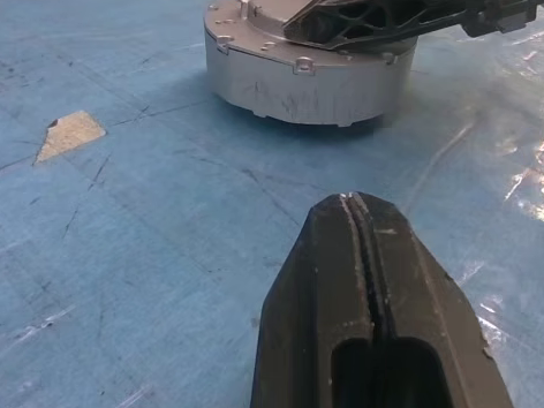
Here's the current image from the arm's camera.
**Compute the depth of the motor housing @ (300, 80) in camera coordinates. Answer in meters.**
0.166

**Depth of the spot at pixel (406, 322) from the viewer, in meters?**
0.060

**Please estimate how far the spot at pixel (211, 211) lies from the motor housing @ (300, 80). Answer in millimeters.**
58

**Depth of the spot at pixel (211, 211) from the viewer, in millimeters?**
152

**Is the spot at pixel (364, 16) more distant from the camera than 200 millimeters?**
No

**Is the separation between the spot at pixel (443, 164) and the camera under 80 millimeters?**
No

